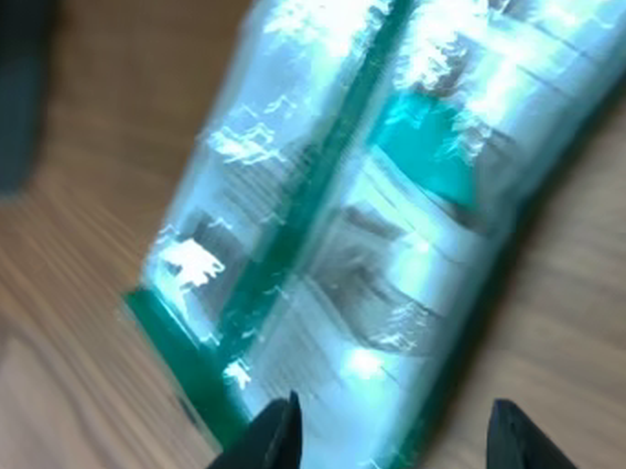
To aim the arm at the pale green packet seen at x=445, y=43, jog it 0.5 in right and 1.8 in up.
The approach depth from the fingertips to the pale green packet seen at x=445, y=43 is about 3.5 in.
